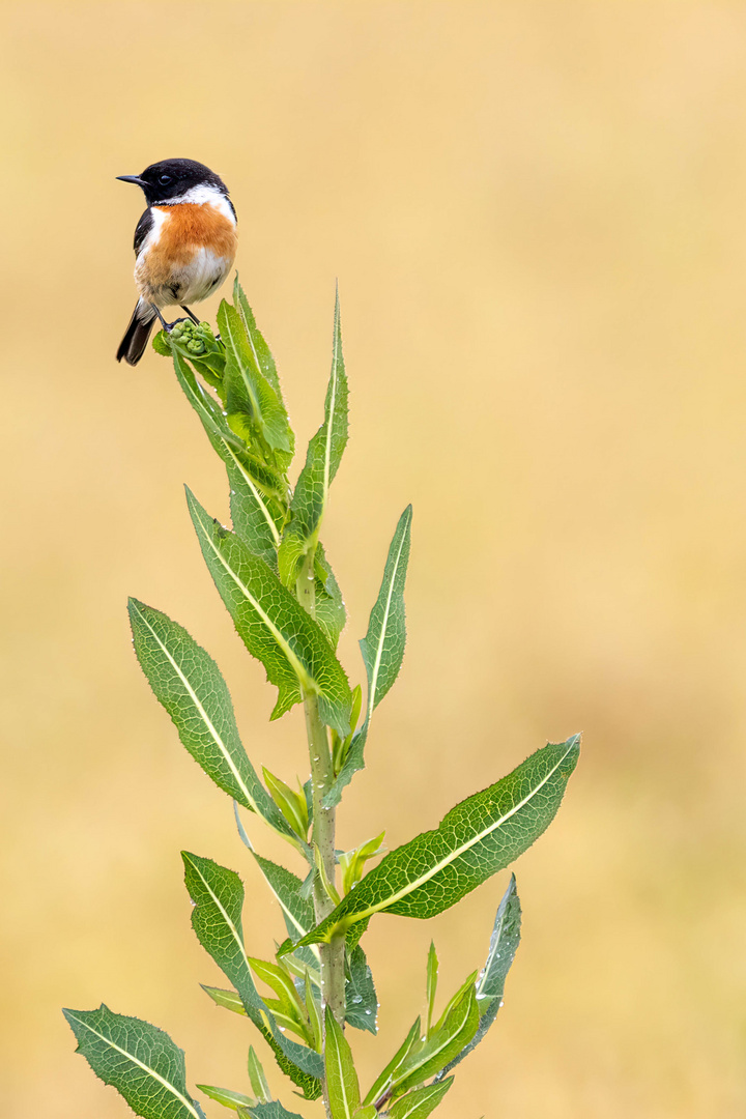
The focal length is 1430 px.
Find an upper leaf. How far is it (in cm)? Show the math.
Position in the image: (381, 646)
Edges: (333, 807), (410, 507)
Apparent size = sqrt((410 - 333)^2 + (807 - 507)^2) = 310 px
Actual size: about 15.2 cm
Distance = focal length * actual size / apparent size = 1430 * 15.2 / 310 = 70.1 cm
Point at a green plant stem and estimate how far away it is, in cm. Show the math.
Position in the image: (323, 824)
Edges: (307, 558), (340, 1025)
Apparent size = sqrt((340 - 307)^2 + (1025 - 558)^2) = 468 px
Actual size: about 22.0 cm
Distance = focal length * actual size / apparent size = 1430 * 22.0 / 468 = 67.2 cm
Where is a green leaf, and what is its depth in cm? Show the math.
Position in the image: (315, 470)
Edges: (289, 584), (338, 293)
Apparent size = sqrt((338 - 289)^2 + (584 - 293)^2) = 295 px
Actual size: about 13.9 cm
Distance = focal length * actual size / apparent size = 1430 * 13.9 / 295 = 67.4 cm
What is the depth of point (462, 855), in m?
0.653
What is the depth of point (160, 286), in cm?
97.0
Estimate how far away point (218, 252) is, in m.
0.997
